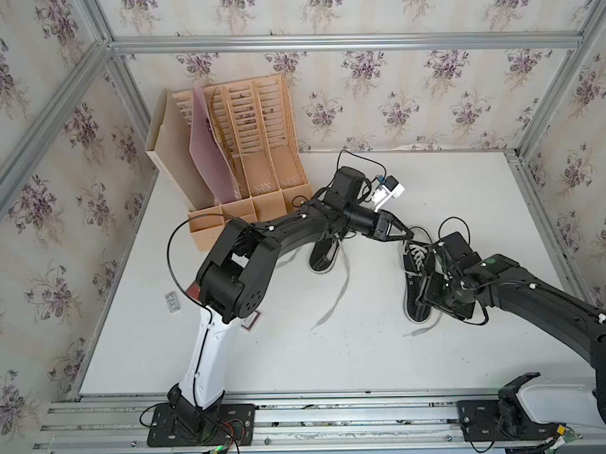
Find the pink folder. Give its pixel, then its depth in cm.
(211, 160), 96.2 cm
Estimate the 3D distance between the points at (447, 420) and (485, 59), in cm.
88.5
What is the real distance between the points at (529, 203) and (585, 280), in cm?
24.9
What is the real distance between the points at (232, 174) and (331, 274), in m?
0.35
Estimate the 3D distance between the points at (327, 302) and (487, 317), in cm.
37.7
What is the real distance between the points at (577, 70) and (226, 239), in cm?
100.7
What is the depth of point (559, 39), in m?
0.96
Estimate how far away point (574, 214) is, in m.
1.05
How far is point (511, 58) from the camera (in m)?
1.04
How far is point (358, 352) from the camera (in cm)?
84.4
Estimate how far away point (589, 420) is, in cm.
51.3
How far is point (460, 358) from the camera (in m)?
0.83
